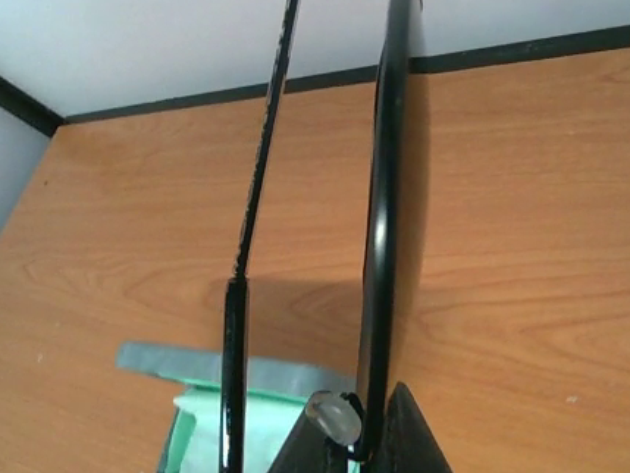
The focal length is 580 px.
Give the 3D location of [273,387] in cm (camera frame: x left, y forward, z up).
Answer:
(2.0, 29.1, -7.4)

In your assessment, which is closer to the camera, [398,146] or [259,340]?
[398,146]

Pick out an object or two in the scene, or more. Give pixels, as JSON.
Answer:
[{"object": "sunglasses", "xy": [234, 412]}]

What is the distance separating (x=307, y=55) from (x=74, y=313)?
1.095 ft

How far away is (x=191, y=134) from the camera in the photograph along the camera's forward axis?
59.6cm

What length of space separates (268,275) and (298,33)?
220 millimetres

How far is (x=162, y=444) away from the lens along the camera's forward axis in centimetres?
43.0

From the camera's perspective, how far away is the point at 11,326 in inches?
24.72

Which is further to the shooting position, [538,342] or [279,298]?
[279,298]

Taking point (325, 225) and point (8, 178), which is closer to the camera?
point (325, 225)

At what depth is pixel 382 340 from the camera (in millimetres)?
80

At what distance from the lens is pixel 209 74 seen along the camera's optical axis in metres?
0.61

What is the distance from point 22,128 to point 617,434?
835 millimetres

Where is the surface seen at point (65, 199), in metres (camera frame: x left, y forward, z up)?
(0.294, 0.692, 0.045)

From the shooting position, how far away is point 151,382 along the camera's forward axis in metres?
0.47

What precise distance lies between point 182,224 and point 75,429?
193 millimetres

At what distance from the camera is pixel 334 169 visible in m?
0.45

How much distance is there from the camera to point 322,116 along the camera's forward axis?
49.1 cm
